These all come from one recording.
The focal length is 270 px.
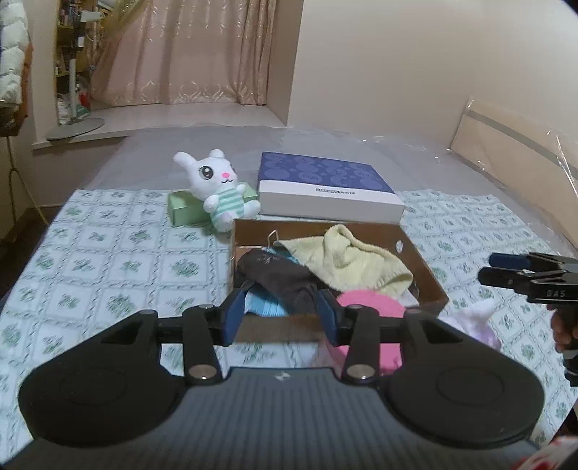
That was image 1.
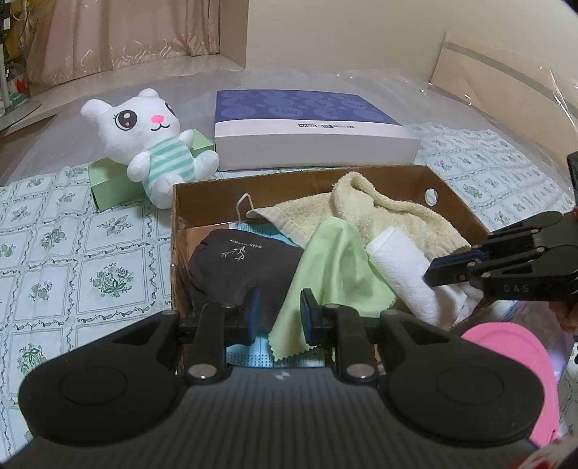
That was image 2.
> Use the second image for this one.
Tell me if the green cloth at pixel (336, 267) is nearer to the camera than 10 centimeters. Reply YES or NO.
NO
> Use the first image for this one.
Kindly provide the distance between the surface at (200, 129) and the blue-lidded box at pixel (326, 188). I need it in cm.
roughly 75.9 centimeters
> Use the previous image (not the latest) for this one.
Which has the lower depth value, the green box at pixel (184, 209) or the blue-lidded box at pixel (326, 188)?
Looks like the green box.
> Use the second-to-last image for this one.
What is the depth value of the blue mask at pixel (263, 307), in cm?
Looks like 36.7 centimeters.
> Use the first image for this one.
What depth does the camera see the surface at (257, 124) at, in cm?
Depth: 132.8 centimeters.
